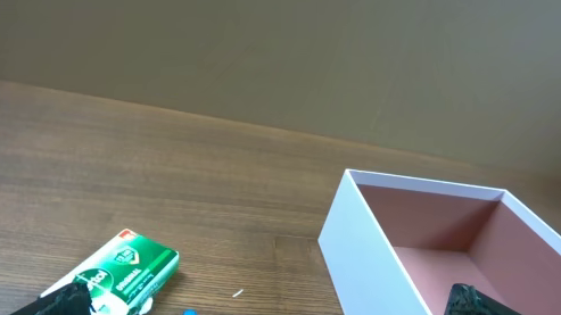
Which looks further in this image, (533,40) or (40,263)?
(533,40)

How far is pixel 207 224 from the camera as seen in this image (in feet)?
1.237

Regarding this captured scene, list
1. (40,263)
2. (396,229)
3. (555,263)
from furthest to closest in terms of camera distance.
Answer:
1. (396,229)
2. (555,263)
3. (40,263)

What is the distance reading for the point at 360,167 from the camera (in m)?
0.580

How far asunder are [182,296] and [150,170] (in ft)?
0.625

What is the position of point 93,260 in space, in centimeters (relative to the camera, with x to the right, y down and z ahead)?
(-14.0, 7.8, 26.8)

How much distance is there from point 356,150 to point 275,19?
0.249 m

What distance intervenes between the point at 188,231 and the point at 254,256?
7.0 cm

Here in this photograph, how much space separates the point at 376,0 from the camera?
553 mm

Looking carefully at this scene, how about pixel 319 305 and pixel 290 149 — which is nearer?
pixel 319 305

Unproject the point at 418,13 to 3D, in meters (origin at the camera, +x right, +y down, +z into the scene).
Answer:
(0.207, -0.217, 0.568)

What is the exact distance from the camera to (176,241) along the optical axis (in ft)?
1.132

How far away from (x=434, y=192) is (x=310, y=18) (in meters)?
0.319

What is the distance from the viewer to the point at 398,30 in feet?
1.898

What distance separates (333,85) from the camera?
614mm

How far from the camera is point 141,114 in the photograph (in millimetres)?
564

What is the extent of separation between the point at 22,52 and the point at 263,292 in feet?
1.680

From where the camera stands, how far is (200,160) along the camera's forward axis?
48.3cm

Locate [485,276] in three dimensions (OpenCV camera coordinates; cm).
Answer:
(22.8, 13.4, 41.1)

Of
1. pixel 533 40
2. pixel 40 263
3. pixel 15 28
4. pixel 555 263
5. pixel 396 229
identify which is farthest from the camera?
pixel 533 40

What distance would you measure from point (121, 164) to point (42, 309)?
388mm

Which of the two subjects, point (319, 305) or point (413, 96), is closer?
point (319, 305)

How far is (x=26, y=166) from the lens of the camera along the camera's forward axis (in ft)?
1.271
